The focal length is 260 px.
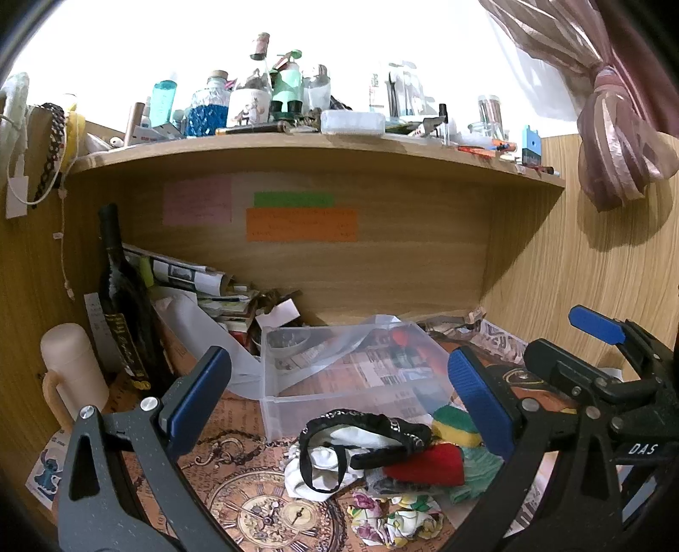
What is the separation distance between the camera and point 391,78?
0.37m

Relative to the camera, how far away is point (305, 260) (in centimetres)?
48.9

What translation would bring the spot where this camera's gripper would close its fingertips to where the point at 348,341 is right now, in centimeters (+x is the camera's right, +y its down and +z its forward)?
(1.5, 8.1, 31.6)

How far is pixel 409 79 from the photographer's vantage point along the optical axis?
1.256 feet

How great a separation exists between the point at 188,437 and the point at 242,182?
44.7 cm

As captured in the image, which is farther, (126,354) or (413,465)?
(126,354)

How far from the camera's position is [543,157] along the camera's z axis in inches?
13.22

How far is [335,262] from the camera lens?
501 mm

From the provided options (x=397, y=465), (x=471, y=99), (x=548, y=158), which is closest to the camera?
(x=397, y=465)

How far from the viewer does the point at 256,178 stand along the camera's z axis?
0.43 metres

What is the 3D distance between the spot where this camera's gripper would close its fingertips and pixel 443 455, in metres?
0.19

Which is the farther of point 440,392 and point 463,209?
point 463,209

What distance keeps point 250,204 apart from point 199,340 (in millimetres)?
253

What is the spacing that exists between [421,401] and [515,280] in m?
0.34

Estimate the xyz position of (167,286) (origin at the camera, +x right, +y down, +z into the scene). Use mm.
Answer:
(-258, 18, 330)

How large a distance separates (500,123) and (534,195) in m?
0.17

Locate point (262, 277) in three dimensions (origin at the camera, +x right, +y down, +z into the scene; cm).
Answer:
(-14.9, 0.5, 48.4)

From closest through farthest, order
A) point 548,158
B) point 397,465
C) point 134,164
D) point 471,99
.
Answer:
point 397,465 → point 134,164 → point 548,158 → point 471,99

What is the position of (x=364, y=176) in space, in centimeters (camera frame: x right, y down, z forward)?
(4.5, -18.2, 46.3)

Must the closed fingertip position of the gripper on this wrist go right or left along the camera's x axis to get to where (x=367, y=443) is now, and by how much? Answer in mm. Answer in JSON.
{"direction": "right", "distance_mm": 25}

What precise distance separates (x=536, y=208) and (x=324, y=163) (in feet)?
1.30

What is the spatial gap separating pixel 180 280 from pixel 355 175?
34.9cm

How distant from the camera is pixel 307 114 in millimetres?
282

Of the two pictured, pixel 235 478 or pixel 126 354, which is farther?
pixel 126 354

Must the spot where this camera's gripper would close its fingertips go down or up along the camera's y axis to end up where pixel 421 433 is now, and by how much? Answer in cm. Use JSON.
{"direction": "down", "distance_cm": 10.8}

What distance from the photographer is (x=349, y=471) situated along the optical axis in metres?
0.18

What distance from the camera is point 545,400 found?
279mm
